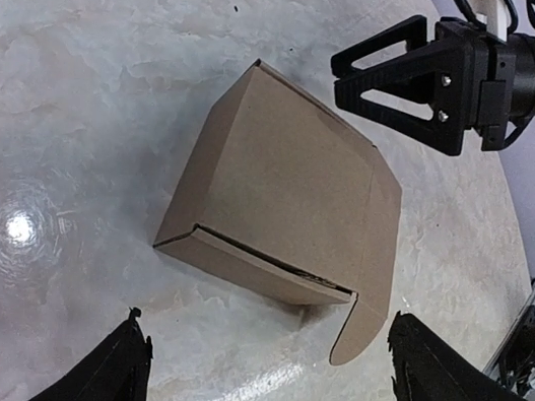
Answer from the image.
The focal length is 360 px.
Quick check: fingertips to the box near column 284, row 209, along the approach axis, how far?
0.088 m
Where does the box sit laterally compared with the fingertips?
0.010 m right
